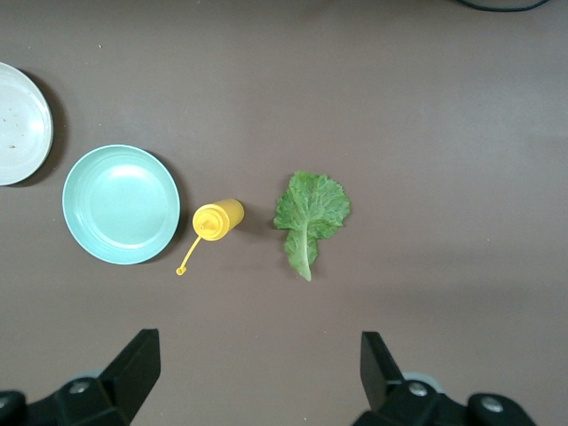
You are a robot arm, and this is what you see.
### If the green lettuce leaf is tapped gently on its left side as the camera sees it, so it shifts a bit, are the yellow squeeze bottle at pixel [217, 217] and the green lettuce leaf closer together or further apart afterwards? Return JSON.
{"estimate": "further apart"}

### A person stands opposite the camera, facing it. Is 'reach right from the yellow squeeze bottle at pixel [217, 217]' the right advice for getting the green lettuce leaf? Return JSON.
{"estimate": "no"}

